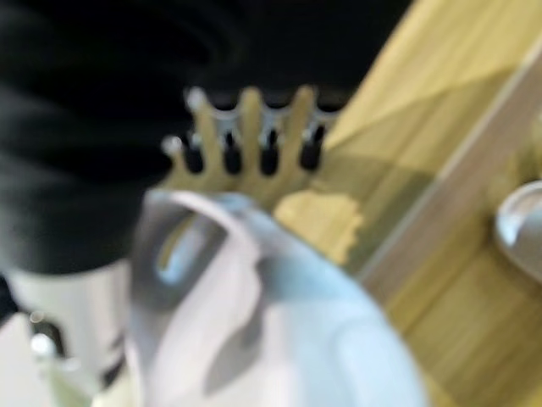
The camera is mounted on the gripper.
is the point at 223,65 nearer to camera compared to the point at 372,366
(yes/no) yes
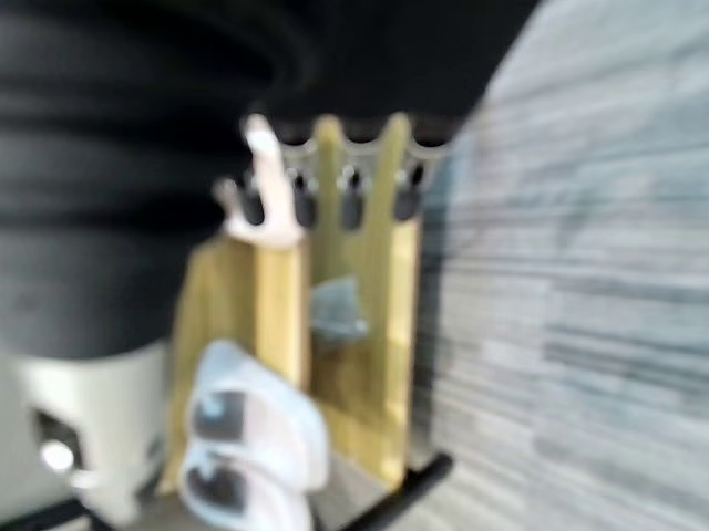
is the point at 223,224 nearer to camera compared to the point at 402,497
(yes/no) yes
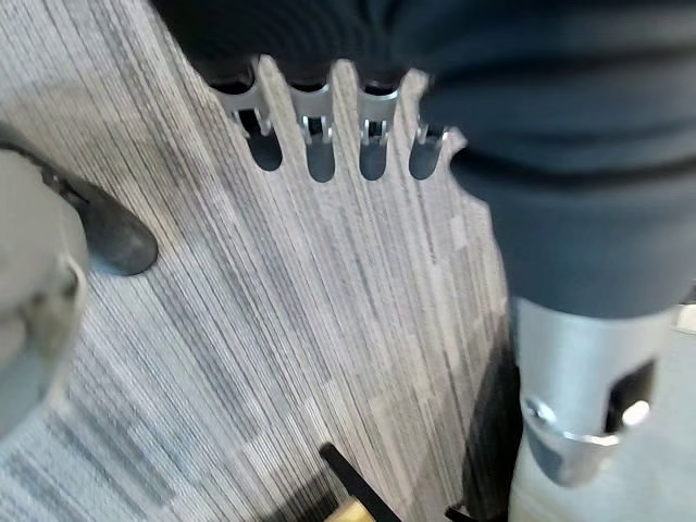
is the point at 191,194 nearer to camera compared to the point at 357,225
(yes/no) yes
